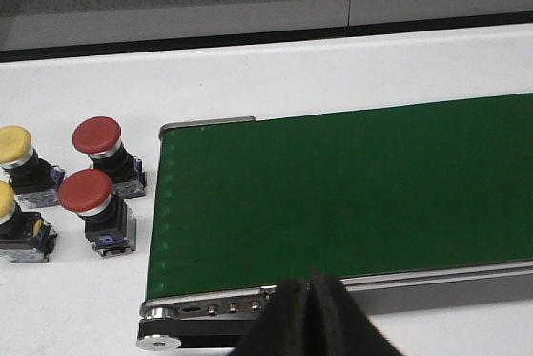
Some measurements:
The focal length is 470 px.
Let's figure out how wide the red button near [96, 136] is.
1.5in.
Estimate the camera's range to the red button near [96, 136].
14.9in.
